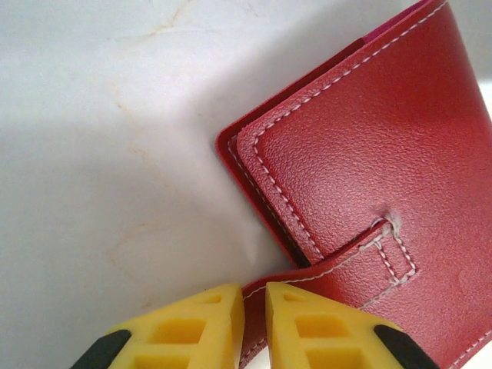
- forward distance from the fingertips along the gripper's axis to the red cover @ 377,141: 0.006 meters
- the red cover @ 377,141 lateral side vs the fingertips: right
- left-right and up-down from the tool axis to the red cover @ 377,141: right 0.032 meters, up 0.048 meters
